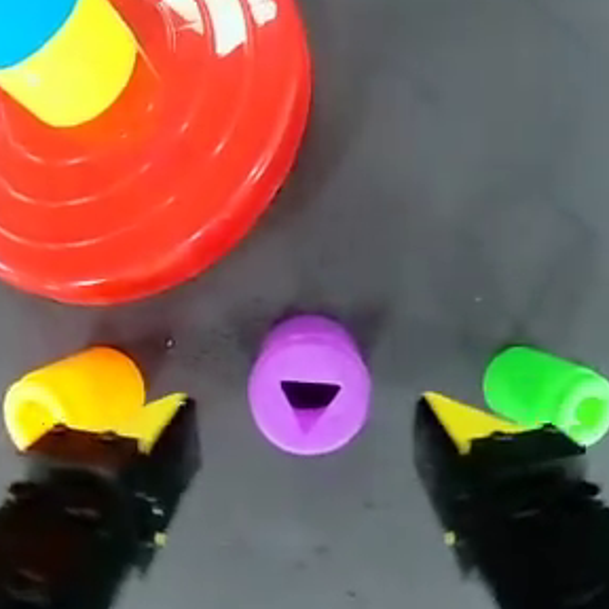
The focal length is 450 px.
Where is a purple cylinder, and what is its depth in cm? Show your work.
Position in the image: (309, 392)
Edge pixels: (248, 385), (368, 385)
Size in pixels = 368 - 248 = 120 px
Real size ≈ 3.0 cm
Distance = focal length · real size / size in pixels = 450 · 3.0 / 120 = 11.2 cm
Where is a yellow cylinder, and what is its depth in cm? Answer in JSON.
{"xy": [87, 392], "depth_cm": 11.7}
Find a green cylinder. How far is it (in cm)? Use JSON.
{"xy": [533, 388], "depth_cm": 12.5}
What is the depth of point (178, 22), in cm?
14.4
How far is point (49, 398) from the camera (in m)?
0.103
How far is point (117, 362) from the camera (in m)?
0.146
